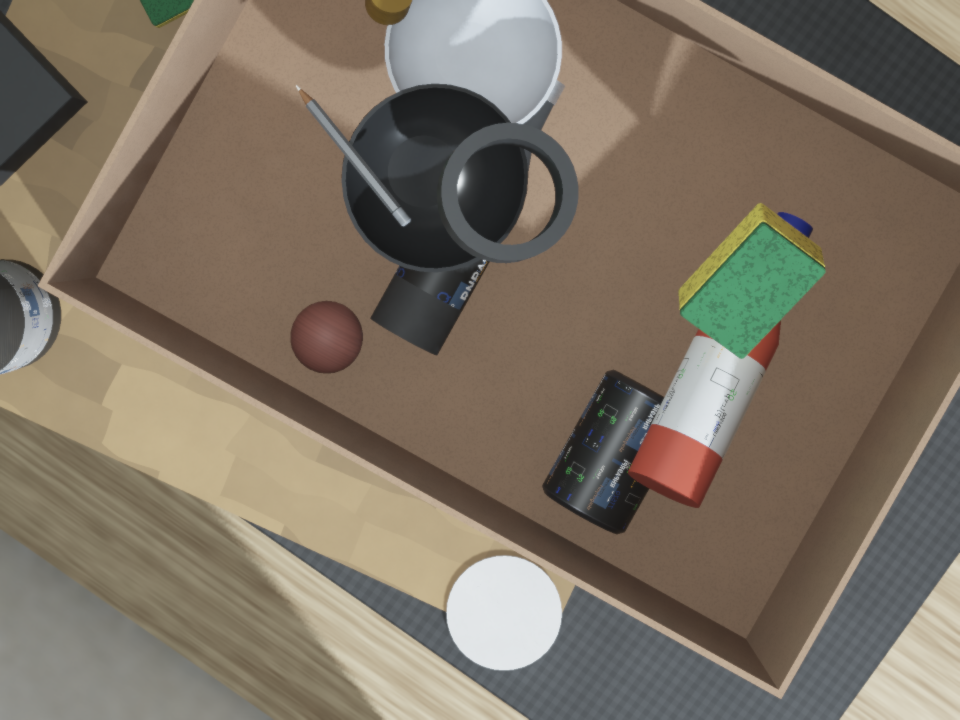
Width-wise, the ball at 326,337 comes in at 0.2 feet.
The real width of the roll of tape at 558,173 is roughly 0.3 feet.
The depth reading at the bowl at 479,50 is 6.2 feet.
